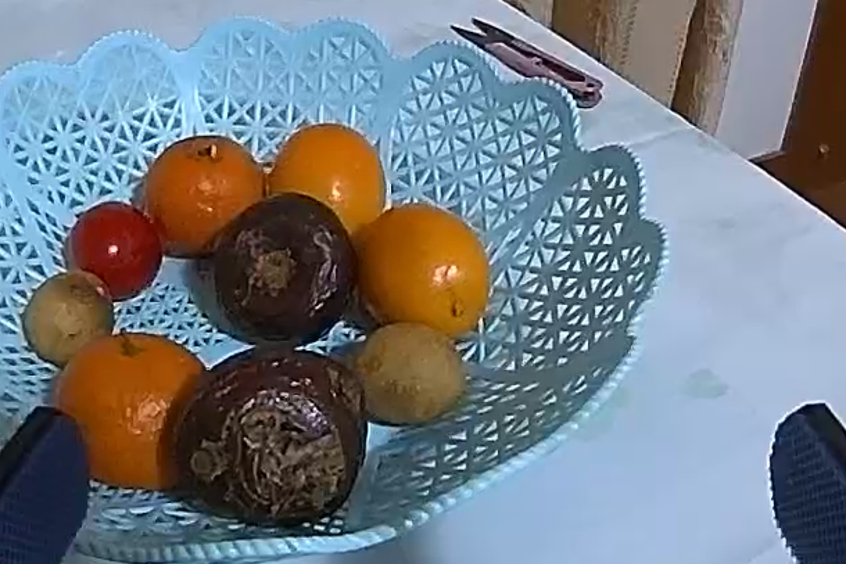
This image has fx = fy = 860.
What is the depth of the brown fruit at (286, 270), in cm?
23.7
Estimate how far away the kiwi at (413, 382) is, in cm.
21.3
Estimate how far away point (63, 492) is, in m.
0.098
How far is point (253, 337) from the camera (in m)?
0.228
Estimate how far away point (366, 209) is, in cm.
25.8
